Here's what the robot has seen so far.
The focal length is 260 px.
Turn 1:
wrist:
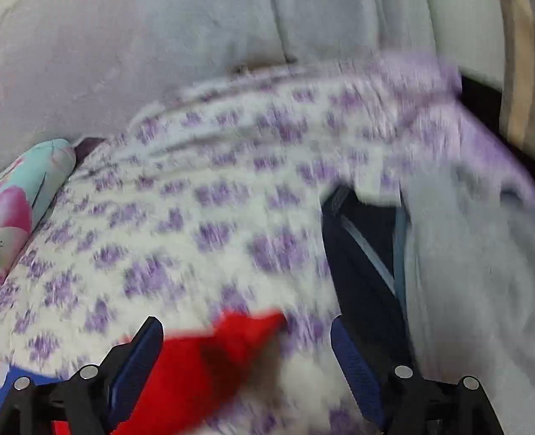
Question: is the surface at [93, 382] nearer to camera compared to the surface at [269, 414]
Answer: Yes

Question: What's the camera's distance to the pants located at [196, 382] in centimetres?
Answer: 15.7 cm

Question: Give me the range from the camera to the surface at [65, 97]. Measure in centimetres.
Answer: 46.7 cm

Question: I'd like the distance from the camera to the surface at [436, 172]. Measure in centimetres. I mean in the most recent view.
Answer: 16.3 cm

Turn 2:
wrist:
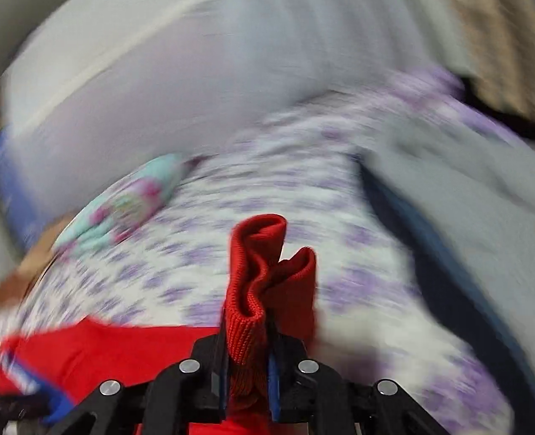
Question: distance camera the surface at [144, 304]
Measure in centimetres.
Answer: 33.9 cm

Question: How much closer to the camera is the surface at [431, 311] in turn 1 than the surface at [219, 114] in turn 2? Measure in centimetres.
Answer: 75.5 cm

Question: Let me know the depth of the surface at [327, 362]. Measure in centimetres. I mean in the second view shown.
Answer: 17.7 cm

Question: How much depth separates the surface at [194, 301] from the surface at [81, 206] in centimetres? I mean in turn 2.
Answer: 72.4 cm

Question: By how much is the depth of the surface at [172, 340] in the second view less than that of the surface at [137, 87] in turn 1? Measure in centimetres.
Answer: 27.7 cm

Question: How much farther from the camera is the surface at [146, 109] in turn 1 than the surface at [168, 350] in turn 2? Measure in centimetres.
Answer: 30.7 cm

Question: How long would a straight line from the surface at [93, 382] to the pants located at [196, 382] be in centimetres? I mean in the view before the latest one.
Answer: 12.5 cm

